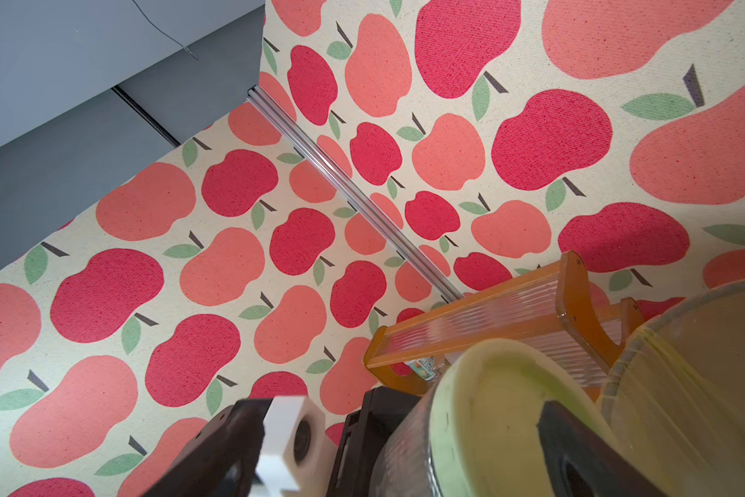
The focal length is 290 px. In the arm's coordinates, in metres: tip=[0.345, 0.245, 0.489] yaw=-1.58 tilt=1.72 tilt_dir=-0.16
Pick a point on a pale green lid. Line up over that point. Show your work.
Pale green lid: pixel (501, 381)
Going straight down, the gripper lands at: (440, 458)
Gap right in the picture ≈ 0.027 m
Gap up in the picture ≈ 0.026 m
Picture right, in the arm's axes = (cos(yaw), sin(yaw)) = (cos(-1.58), sin(-1.58)) = (-0.009, -1.000)
Picture up, in the arm's axes = (-sin(yaw), cos(yaw)) = (1.000, -0.009)
Move = gap right × picture right + gap up × picture up = 0.027 × (-0.009, -1.000) + 0.026 × (1.000, -0.009) = (0.026, -0.027) m
Goal = tip + move = (0.345, 0.245) + (0.026, -0.027) = (0.371, 0.218) m
Length of the move = √(0.026² + (-0.027)²) = 0.037 m
Lined up before the move (within 0.02 m)? 0.037 ≥ 0.02, so no
